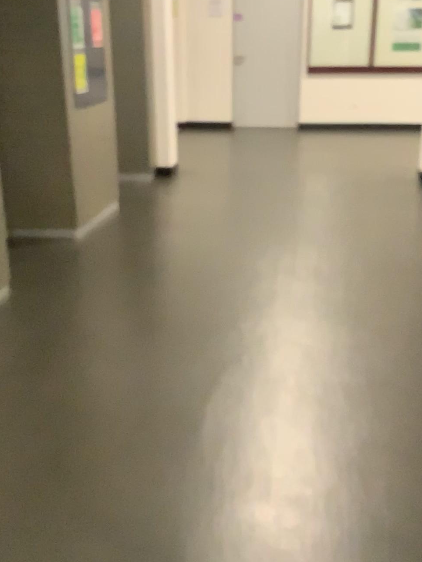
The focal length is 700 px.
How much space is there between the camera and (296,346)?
328 centimetres

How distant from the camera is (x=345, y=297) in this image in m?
3.85

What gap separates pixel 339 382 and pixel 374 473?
65 cm

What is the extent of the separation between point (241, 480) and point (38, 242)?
119 inches

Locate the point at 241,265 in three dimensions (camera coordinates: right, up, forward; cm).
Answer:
(19, 10, 441)

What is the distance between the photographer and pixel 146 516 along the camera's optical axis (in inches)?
83.9

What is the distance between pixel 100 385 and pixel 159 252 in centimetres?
187

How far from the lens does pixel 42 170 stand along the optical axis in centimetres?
483

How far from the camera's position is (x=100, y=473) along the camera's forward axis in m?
2.34

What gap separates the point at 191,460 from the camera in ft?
7.93

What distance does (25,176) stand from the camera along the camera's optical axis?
4.86 meters

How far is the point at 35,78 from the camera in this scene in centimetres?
472

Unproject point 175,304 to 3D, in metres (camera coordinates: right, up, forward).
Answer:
(-0.19, -0.13, 3.81)

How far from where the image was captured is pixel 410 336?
337 cm

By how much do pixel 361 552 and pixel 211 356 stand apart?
53.8 inches

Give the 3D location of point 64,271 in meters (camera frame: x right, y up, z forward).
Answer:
(-0.90, 0.06, 4.34)
